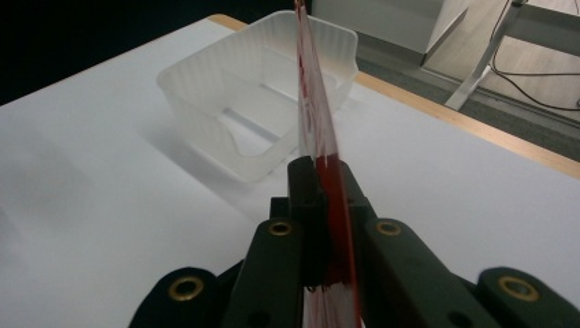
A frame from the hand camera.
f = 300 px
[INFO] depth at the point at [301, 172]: 0.104 m.
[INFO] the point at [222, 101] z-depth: 0.406 m.
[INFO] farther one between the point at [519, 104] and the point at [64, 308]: The point at [519, 104].
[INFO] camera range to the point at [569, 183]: 0.342 m.
